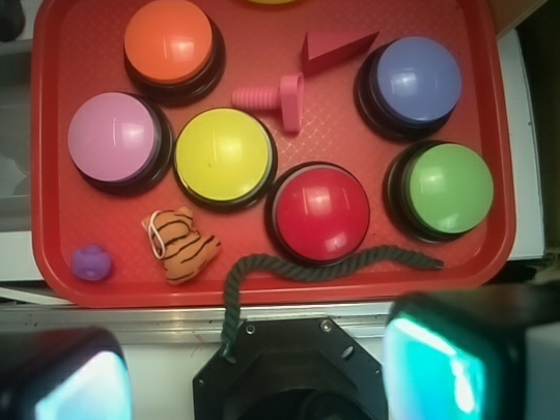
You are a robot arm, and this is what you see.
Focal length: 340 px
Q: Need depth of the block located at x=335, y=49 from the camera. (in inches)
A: 11.0 inches
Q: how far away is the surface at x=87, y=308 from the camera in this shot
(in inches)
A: 10.8 inches
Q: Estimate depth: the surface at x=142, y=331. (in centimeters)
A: 27.4 centimeters
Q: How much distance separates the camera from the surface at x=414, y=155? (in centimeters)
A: 28.1 centimeters
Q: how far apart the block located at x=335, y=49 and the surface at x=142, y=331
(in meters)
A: 0.281 meters
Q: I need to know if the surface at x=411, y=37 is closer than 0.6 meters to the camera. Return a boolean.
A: true
